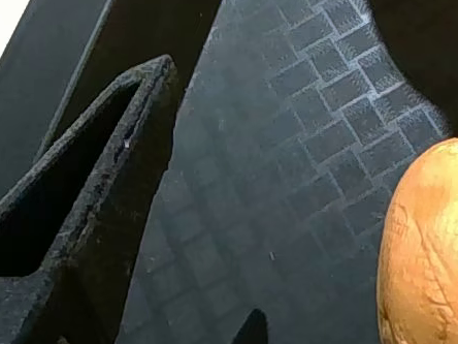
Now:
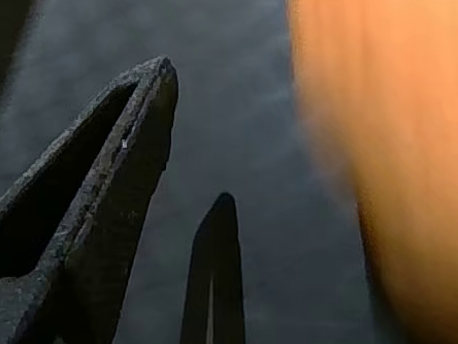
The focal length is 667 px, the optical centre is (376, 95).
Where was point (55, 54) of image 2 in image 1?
[185, 156]
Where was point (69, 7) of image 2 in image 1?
[200, 113]
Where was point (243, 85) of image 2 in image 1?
[361, 203]
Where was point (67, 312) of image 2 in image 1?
on the gripper
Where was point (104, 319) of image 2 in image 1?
on the gripper
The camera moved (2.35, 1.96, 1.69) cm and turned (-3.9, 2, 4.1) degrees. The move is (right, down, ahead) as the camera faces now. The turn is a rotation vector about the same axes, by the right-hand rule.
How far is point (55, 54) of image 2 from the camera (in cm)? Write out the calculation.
Same point in image 1: (185, 156)
Lens distortion: small
Corrected for the turn = (185, 156) rotated by (3.9, -2, -4.1) degrees = (164, 125)
Parallax in x = 164 - 55 = 109 px
Pixels from centre = 164 - 376 = -212 px
Depth = (focal length · move right - pixels from centre · move ahead) / parallax = (667 · 2.35 - (-212) · 1.69) / 109 = (1567.45 - (-358.28)) / 109 = 1925.73 / 109 = 17.7 cm
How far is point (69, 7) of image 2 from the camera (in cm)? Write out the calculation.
Same point in image 1: (200, 113)
Lens distortion: small
Corrected for the turn = (200, 113) rotated by (3.9, -2, -4.1) degrees = (175, 81)
Parallax in x = 175 - 69 = 106 px
Pixels from centre = 175 - 376 = -201 px
Depth = (focal length · move right - pixels from centre · move ahead) / parallax = (667 · 2.35 - (-201) · 1.69) / 106 = (1567.45 - (-339.69)) / 106 = 1907.14 / 106 = 18.0 cm
